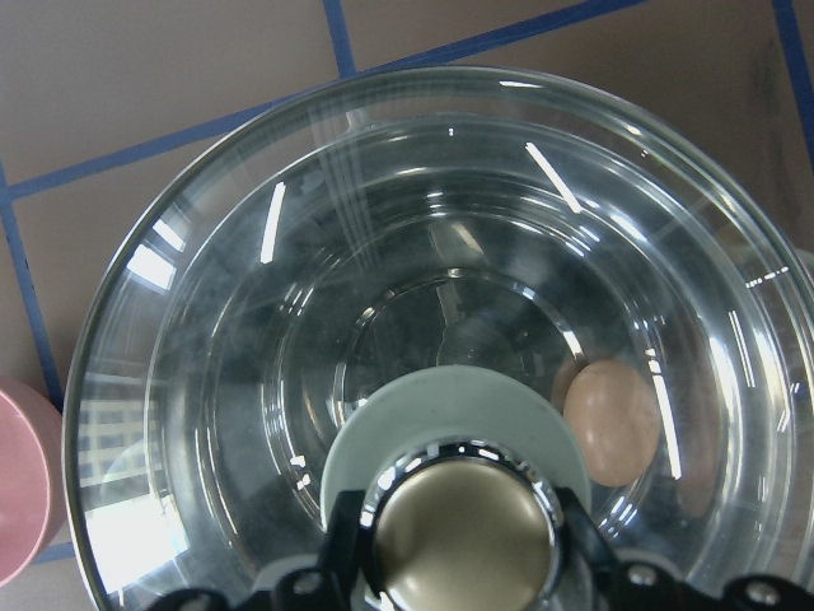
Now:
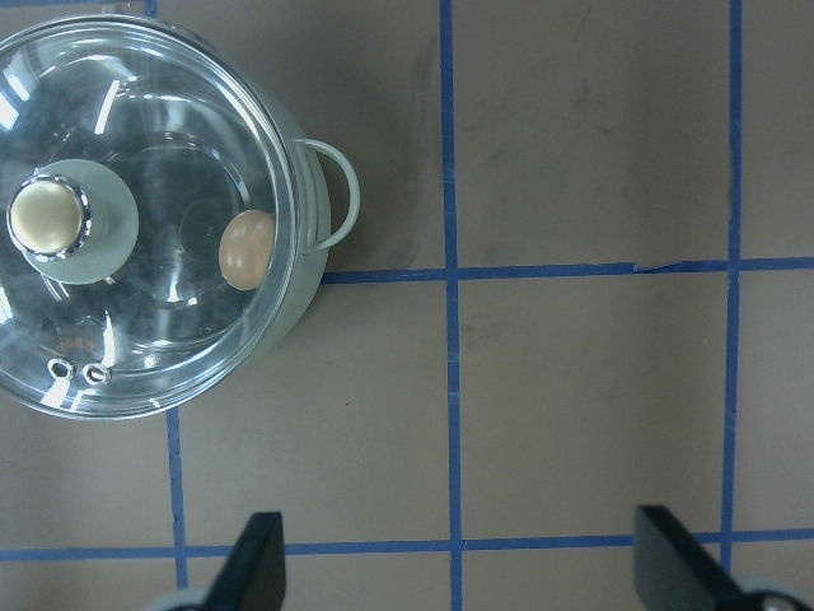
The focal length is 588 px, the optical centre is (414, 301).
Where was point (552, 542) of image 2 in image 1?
out of view
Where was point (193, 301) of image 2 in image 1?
hidden
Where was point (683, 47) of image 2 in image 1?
out of view
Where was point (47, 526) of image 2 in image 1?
out of view
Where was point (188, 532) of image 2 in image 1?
out of view
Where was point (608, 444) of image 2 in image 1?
out of view
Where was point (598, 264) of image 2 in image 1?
out of view
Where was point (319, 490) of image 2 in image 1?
out of view
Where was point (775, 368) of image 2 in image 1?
out of view
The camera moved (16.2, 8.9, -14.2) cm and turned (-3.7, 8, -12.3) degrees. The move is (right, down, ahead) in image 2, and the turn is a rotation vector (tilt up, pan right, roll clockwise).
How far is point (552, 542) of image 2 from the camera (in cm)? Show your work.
In image 1: out of view, so can't triangulate
Estimated depth ~ 51.4 cm
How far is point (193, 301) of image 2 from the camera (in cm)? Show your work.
In image 1: hidden, so can't triangulate
Estimated depth ~ 45.3 cm
